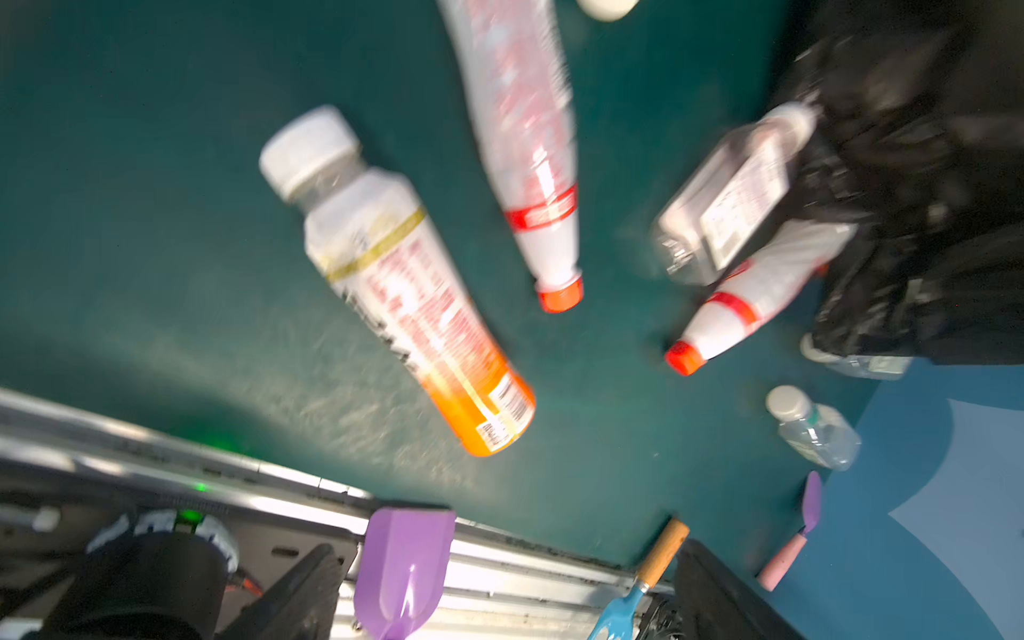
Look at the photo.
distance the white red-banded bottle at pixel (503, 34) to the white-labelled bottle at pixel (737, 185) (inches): 9
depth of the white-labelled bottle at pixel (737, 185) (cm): 28
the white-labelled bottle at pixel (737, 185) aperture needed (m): 0.07
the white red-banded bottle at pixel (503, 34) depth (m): 0.17
